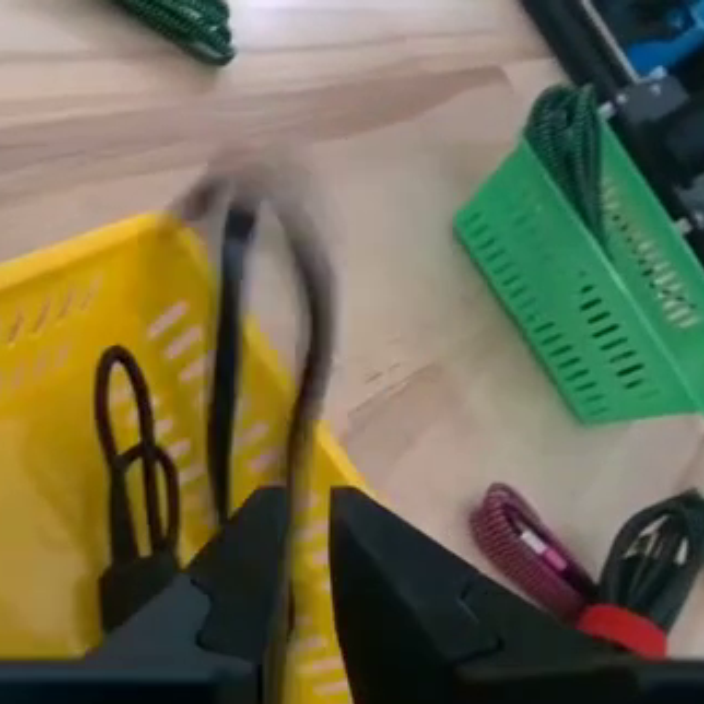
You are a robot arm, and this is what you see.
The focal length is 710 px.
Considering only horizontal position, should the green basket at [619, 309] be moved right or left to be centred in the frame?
left
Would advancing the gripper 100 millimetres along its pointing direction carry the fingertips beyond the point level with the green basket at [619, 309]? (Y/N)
N.
